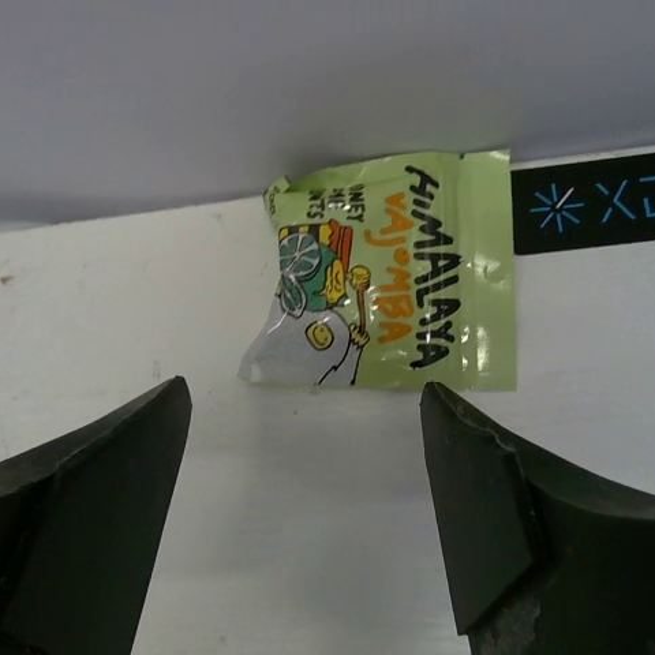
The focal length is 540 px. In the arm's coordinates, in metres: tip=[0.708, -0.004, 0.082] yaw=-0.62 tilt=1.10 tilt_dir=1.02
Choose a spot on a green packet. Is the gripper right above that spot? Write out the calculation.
Green packet: at (395, 299)
Going straight down, the gripper lands at: (329, 409)
Gap right in the image ≈ 0.026 m
Gap up in the image ≈ 0.038 m
Image right, in the arm's axes = (cos(yaw), sin(yaw)) = (cos(-0.62), sin(-0.62)) = (0.814, -0.581)
Image up, in the arm's axes = (-sin(yaw), cos(yaw)) = (0.581, 0.814)
Move = gap right · image right + gap up · image up = 0.026 · (0.814, -0.581) + 0.038 · (0.581, 0.814) = (0.043, 0.016) m
New position = tip + move = (0.708, -0.004) + (0.043, 0.016) = (0.751, 0.012) m
Distance to move = √(0.043² + 0.016²) = 0.046 m
Lined up (within 0.02 m)? 0.046 ≥ 0.02, so no
